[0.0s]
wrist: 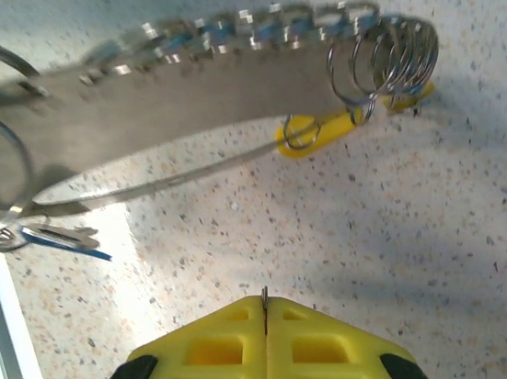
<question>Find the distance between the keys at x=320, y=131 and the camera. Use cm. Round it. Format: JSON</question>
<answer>{"value_cm": 19}</answer>
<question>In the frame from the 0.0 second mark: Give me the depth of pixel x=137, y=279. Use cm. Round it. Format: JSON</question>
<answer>{"value_cm": 19}</answer>
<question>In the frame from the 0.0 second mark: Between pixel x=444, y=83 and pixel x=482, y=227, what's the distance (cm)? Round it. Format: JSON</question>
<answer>{"value_cm": 8}</answer>
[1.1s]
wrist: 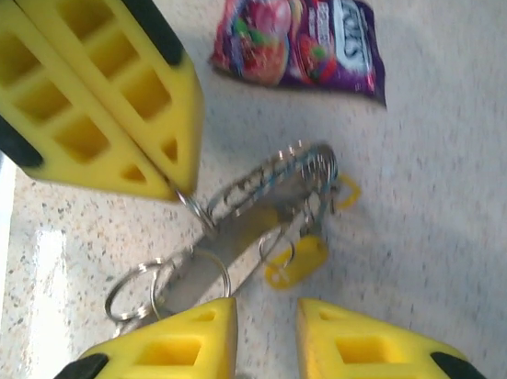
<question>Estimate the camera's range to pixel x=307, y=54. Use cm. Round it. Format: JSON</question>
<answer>{"value_cm": 31}</answer>
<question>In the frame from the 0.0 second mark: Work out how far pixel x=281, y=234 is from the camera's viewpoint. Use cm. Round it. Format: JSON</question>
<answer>{"value_cm": 18}</answer>
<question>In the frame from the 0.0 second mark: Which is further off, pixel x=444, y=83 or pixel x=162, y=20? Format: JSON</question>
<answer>{"value": "pixel x=162, y=20"}</answer>
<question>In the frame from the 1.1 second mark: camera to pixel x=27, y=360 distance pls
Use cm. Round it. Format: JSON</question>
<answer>{"value_cm": 21}</answer>
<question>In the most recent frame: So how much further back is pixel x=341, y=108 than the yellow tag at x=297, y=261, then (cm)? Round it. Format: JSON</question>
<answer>{"value_cm": 7}</answer>
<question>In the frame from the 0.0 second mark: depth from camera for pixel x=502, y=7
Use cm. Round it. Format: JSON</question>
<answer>{"value_cm": 19}</answer>
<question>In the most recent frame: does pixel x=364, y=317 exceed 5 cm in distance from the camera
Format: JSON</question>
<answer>{"value": true}</answer>
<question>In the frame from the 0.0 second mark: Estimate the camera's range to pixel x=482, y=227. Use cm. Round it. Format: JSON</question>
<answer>{"value_cm": 17}</answer>
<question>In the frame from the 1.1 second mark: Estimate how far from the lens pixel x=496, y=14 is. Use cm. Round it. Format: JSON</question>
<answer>{"value_cm": 41}</answer>
